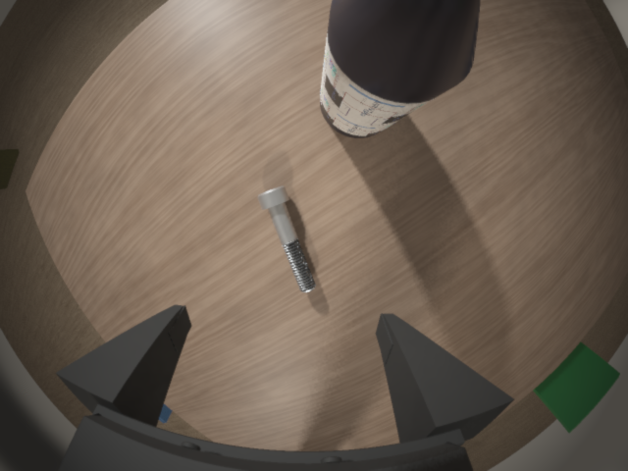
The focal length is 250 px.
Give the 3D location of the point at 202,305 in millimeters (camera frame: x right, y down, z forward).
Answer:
(-120, 76, 242)

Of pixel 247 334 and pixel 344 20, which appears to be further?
pixel 247 334

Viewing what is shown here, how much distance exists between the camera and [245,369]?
0.263 m

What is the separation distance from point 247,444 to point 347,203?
16.67 inches

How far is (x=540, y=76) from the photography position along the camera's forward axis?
0.180 meters

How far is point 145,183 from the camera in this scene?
21.1 cm

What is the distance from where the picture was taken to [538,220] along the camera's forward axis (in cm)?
22.5

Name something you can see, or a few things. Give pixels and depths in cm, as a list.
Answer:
- bolt [287,235]: 20.5 cm
- bottle [392,59]: 6.9 cm

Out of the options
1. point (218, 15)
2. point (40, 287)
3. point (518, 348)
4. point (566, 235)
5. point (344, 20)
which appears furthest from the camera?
point (40, 287)

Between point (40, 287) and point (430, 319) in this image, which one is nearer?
point (430, 319)

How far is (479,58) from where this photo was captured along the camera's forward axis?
0.182 metres

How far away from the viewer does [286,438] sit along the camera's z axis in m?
0.300

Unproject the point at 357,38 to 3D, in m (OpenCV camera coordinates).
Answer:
(0.016, -0.071, 0.069)

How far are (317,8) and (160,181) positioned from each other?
23.5 centimetres

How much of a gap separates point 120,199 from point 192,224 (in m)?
0.101

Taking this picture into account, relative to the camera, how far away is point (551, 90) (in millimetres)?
184

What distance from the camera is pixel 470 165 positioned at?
211 mm

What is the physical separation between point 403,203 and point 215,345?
0.843ft
